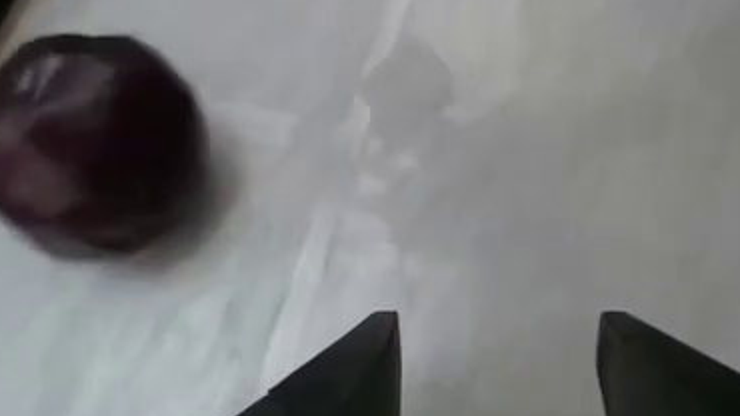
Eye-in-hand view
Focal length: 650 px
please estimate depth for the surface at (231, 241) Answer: 8.7 in.
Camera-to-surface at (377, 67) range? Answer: 9.4 in.
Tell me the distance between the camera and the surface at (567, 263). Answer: 8.4 in.
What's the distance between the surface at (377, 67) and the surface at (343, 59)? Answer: 0.5 in.
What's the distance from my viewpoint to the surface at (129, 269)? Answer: 8.7 in.
